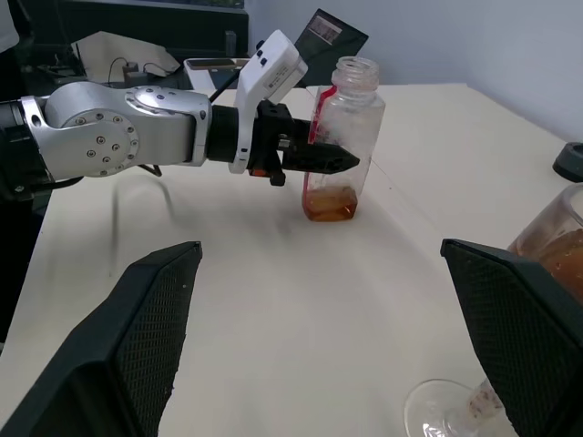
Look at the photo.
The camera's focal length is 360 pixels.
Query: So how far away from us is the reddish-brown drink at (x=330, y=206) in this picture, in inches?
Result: 14.8 in or so.
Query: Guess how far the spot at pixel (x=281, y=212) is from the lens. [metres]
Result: Close to 0.382 m.
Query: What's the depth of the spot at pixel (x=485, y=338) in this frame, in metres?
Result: About 0.082 m from the camera.
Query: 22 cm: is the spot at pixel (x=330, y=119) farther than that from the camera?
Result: yes
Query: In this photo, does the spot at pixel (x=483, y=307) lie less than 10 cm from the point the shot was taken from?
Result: yes
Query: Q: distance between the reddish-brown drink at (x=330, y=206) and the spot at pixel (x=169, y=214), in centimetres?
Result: I get 16.4 cm.
